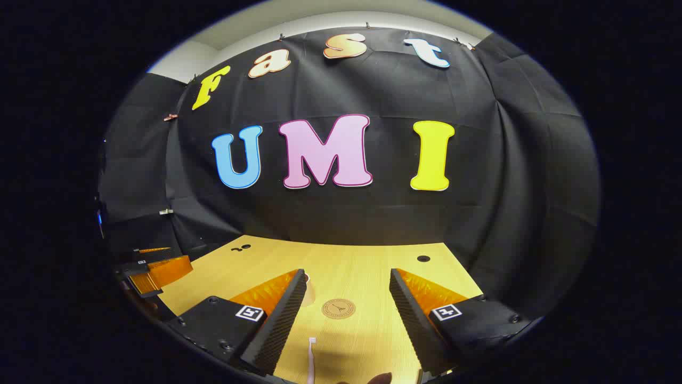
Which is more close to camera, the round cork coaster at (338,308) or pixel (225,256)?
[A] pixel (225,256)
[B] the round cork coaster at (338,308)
B
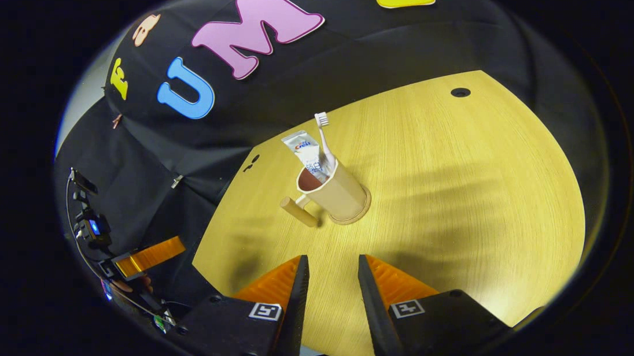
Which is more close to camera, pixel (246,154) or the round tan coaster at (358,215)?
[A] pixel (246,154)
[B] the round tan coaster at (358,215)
B
